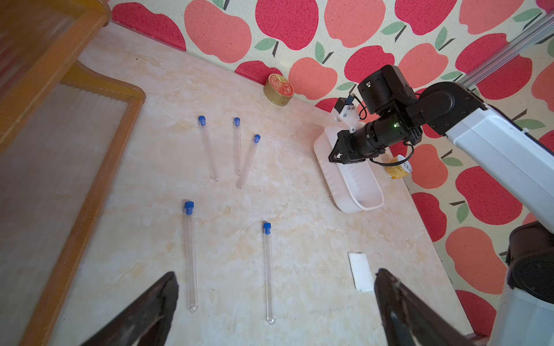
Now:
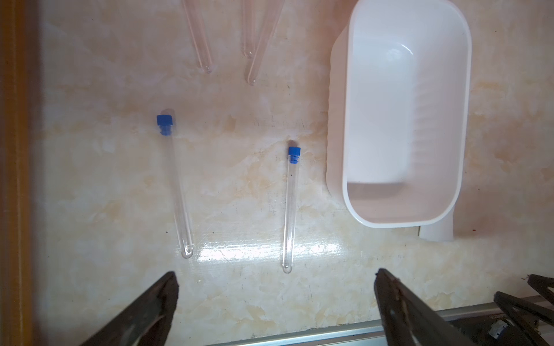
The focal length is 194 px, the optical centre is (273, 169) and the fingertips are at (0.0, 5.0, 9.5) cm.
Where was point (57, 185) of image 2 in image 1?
[98, 250]
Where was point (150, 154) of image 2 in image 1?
[174, 228]
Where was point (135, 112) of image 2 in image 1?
[169, 200]
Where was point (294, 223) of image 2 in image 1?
[272, 280]
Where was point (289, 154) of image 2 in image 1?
[264, 228]
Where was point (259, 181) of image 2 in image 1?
[246, 247]
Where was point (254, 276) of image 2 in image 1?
[245, 333]
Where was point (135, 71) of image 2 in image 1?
[173, 179]
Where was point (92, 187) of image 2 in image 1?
[126, 251]
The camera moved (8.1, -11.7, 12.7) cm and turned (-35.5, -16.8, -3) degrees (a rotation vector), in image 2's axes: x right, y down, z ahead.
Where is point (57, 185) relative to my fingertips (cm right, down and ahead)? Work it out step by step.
In image 1: (98, 250)
Lens distortion: small
With the camera's turn undone = (98, 250) rotated by (35.5, 16.8, 3) degrees = (186, 115)
Disparity in x = 186 - 57 = 129 px
Pixels from centre = 186 - 273 = -87 px
Depth = (focal length × move right - pixels from centre × move ahead) / disparity = (194 × 8.1 - (-87) × 12.7) / 129 = (1571.4 - (-1104.9)) / 129 = 2676.3 / 129 = 20.7 cm
Right of the camera = (x - centre x) × depth / focal length = (57 - 273) × 20.7 / 194 = -23.0 cm
Down from the camera = (y - centre y) × depth / focal length = (185 - 169) × 20.7 / 194 = 1.7 cm
From the fingertips = (right, down, depth) - fingertips = (-23.0, 1.7, 20.7) - (0.0, 5.0, 9.5) = (-23.0, -3.3, 11.2) cm
Between the fingers? no
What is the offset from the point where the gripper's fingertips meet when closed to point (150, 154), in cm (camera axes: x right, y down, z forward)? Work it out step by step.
In image 1: (174, 228)
Lens distortion: small
With the camera's turn undone = (174, 228) rotated by (35.5, 16.8, 3) degrees = (239, 100)
Disparity in x = 239 - 150 = 89 px
Pixels from centre = 239 - 273 = -34 px
Depth = (focal length × move right - pixels from centre × move ahead) / disparity = (194 × 8.1 - (-34) × 12.7) / 89 = (1571.4 - (-431.8)) / 89 = 2003.2 / 89 = 22.5 cm
Right of the camera = (x - centre x) × depth / focal length = (150 - 273) × 22.5 / 194 = -14.3 cm
Down from the camera = (y - centre y) × depth / focal length = (154 - 169) × 22.5 / 194 = -1.7 cm
From the fingertips = (right, down, depth) - fingertips = (-14.3, -1.7, 22.5) - (0.0, 5.0, 9.5) = (-14.3, -6.7, 13.0) cm
Between the fingers? no
